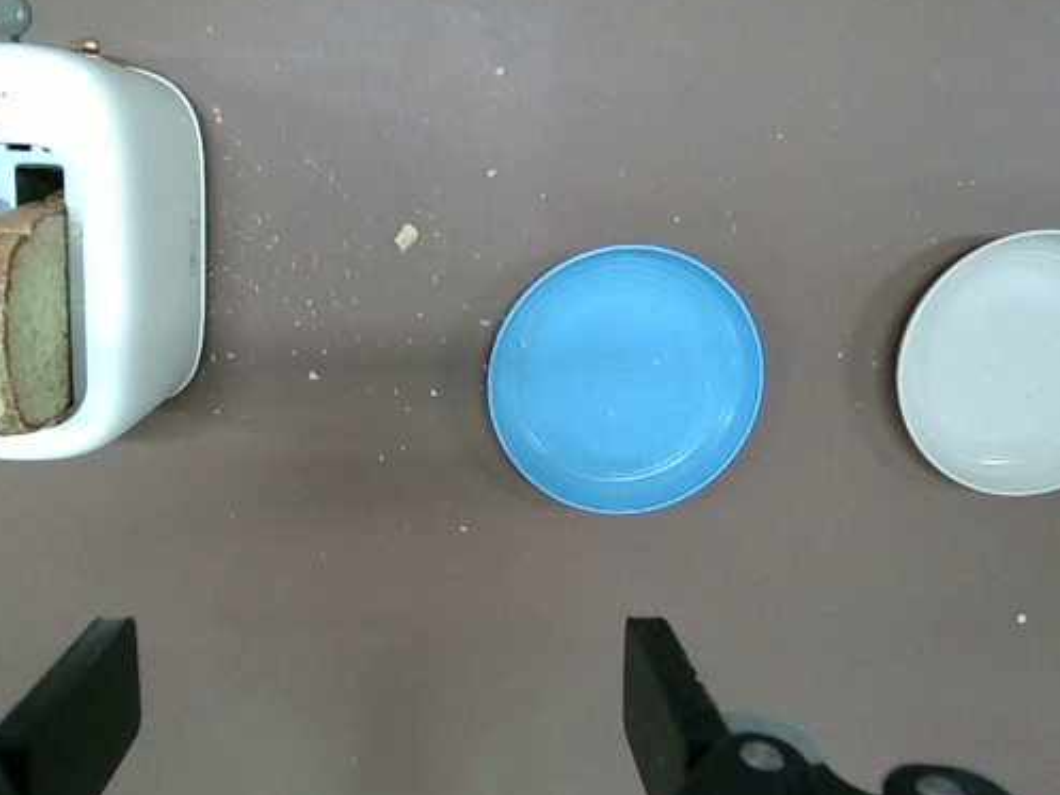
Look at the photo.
| the blue plate - width | 198 millimeters |
